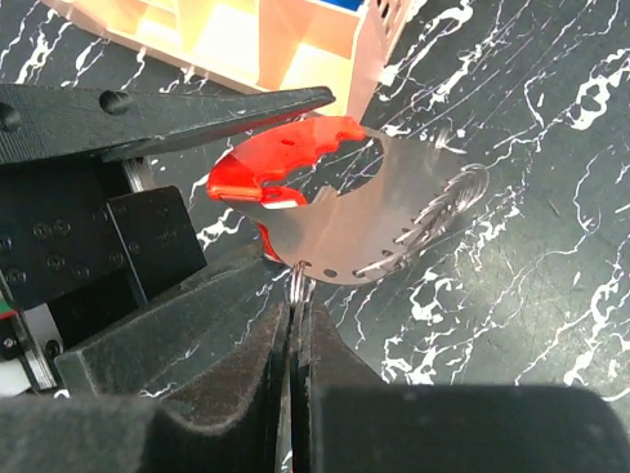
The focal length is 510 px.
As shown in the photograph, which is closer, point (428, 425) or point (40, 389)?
point (428, 425)

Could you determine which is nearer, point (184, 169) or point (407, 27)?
point (407, 27)

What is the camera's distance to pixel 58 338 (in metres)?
0.155

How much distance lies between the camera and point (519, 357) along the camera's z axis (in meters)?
0.380

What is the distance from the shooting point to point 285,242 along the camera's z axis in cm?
18.6

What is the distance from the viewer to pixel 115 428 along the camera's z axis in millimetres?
31

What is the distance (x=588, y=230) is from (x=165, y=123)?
1.090 feet

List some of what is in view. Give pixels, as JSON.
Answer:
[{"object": "small wire ring", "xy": [299, 279]}]

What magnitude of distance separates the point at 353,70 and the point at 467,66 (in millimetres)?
106

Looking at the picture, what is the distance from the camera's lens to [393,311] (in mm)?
411

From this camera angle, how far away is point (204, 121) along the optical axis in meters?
0.171

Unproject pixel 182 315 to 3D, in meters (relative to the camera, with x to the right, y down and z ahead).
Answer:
(-0.043, 0.026, 0.164)

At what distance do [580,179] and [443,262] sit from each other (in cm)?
12.0

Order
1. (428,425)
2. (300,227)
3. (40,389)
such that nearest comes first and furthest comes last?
1. (428,425)
2. (40,389)
3. (300,227)

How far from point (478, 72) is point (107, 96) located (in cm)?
33.6

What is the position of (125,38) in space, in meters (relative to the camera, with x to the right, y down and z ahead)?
(-0.173, -0.181, 0.468)

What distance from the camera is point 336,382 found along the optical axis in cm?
8.3

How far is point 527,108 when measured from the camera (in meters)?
0.399
